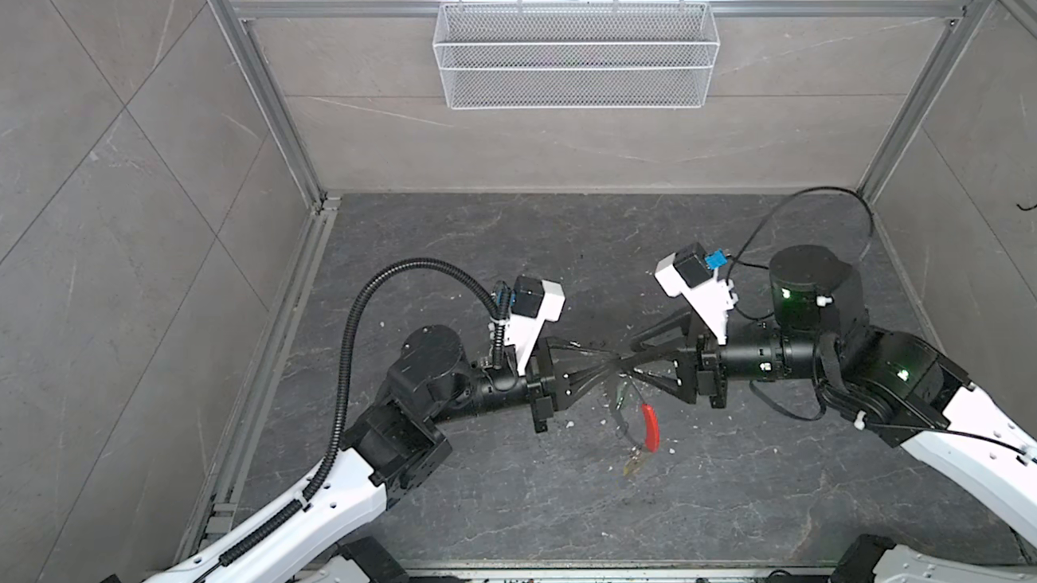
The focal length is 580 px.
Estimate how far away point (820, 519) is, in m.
0.83
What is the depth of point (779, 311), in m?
0.51
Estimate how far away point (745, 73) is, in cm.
104.7
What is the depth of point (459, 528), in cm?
81.7
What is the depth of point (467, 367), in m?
0.55
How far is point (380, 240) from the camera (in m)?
1.15
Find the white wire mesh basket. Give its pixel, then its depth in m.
(480, 48), 0.919 m
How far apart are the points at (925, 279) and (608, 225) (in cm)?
61.3
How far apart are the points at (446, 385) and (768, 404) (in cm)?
31.7
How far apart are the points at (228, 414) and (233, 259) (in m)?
0.26
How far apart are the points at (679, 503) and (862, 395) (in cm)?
45.5
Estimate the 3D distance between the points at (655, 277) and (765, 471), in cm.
49.4
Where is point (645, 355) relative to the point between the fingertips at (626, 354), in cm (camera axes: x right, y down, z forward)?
1.5, -0.7, -4.0
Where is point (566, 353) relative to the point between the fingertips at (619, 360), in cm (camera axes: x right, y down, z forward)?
-5.6, -1.3, -2.6
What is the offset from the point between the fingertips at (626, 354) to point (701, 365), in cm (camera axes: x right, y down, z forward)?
6.0, -0.5, -7.9
